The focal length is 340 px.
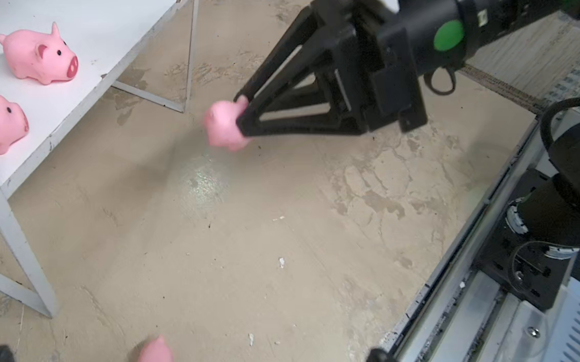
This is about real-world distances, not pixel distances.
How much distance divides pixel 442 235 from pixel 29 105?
439 millimetres

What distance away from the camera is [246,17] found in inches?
25.47

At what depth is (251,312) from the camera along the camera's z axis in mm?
327

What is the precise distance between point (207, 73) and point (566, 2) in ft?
1.313

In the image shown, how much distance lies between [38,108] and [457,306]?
16.57 inches

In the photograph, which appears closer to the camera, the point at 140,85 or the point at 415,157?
the point at 140,85

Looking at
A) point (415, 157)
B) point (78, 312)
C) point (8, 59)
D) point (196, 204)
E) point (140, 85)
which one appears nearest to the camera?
point (8, 59)

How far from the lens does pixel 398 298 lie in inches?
15.31

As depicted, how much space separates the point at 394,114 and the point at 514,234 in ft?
1.062

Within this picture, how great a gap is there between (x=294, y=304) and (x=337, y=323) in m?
0.042

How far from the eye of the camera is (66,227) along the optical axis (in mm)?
308

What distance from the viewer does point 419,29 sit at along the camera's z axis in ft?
0.696

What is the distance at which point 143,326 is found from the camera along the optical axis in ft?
0.935

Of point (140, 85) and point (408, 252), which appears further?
point (140, 85)

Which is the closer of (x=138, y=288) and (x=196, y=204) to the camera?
(x=138, y=288)

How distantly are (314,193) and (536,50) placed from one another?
48.9cm

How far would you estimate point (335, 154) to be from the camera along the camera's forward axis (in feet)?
1.597

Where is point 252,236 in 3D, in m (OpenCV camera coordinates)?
(-0.043, 0.056, 0.374)

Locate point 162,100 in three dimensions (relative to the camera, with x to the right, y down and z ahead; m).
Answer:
(-0.177, -0.105, 0.451)

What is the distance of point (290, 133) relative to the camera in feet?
0.793

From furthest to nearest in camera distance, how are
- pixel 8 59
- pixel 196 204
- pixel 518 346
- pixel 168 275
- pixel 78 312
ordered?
1. pixel 518 346
2. pixel 196 204
3. pixel 168 275
4. pixel 78 312
5. pixel 8 59

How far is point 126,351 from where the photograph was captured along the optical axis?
26.9 centimetres

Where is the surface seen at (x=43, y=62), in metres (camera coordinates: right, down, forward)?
(-0.157, -0.072, 0.187)
